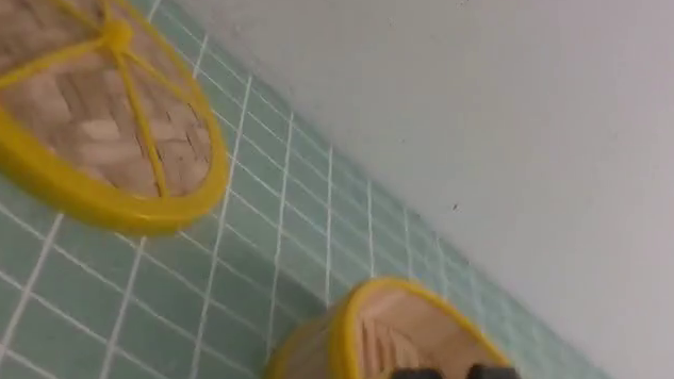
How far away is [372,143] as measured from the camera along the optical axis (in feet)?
2.654

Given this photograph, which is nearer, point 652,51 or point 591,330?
point 652,51

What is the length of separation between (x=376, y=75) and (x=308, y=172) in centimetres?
9.9

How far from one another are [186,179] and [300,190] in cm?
17.3

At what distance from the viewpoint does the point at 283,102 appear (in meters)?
0.786

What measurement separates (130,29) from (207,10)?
7.10 inches

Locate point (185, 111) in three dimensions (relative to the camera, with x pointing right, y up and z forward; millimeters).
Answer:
(-90, 47, 584)

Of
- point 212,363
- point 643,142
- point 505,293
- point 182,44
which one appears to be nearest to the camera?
point 212,363

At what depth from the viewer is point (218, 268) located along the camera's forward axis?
0.566 metres

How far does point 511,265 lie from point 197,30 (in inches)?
14.21

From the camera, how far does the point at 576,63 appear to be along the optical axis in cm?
75.0

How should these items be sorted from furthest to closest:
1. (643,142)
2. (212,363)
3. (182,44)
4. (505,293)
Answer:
(505,293), (643,142), (182,44), (212,363)

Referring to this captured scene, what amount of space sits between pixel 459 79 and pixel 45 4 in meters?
0.350

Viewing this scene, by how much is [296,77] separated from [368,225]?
0.132 meters

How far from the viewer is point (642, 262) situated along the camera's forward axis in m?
0.879

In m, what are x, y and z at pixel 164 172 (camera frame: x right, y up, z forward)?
(-0.094, 0.009, 0.536)

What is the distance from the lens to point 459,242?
0.871 metres

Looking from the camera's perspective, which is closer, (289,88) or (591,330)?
(289,88)

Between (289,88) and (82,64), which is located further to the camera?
(289,88)

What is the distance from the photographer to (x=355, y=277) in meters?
0.698

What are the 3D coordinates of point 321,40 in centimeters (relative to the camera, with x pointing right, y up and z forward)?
(-1.2, 11.6, 75.5)

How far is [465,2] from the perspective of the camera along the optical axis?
0.724 meters

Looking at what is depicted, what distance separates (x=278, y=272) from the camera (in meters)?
0.618
